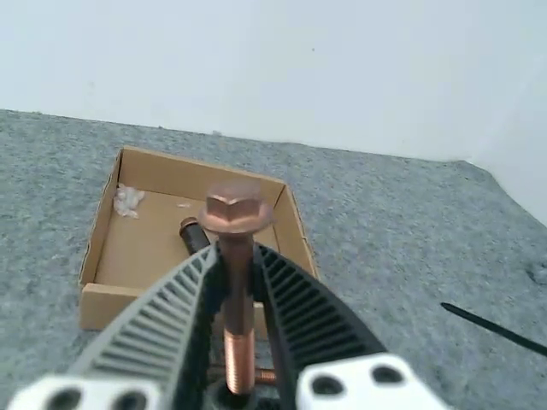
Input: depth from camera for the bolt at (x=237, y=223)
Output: 10.4 centimetres.
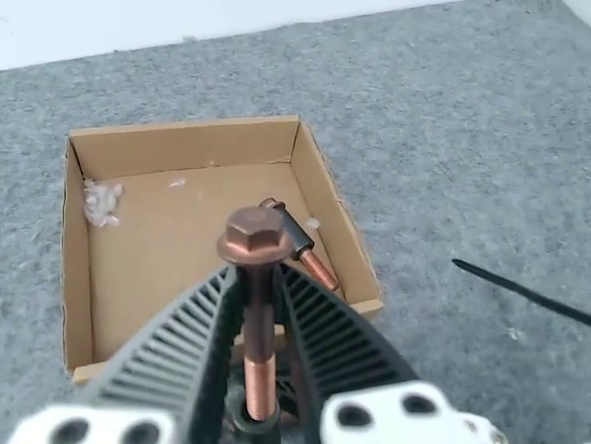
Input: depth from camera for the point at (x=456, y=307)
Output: 23.7 centimetres.
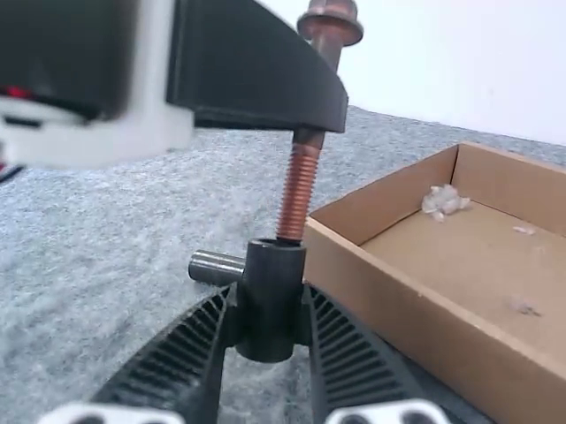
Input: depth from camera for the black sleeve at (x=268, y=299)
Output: 11.2 centimetres.
